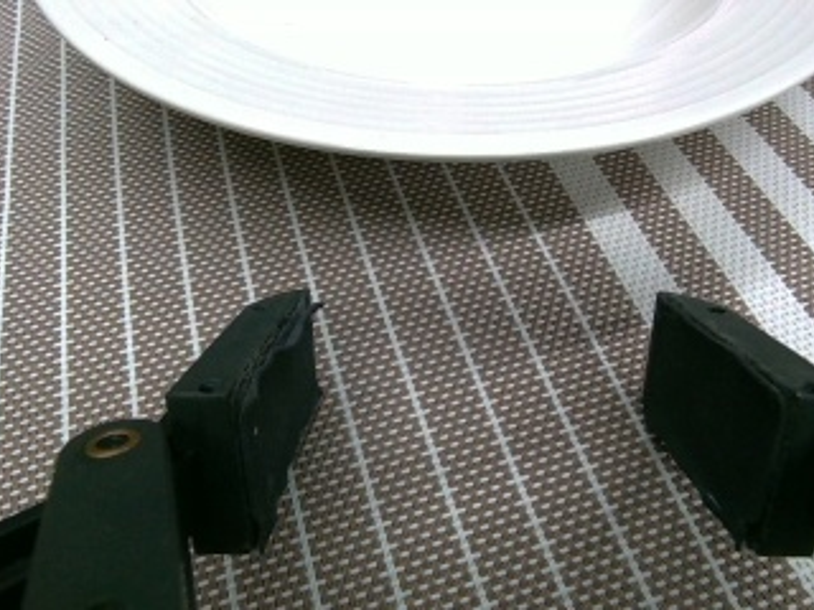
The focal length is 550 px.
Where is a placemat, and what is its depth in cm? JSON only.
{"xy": [105, 219], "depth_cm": 12.7}
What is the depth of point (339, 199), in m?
0.130
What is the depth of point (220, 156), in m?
0.137
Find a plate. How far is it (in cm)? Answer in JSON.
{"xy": [344, 95], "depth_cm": 10.4}
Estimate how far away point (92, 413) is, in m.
0.104
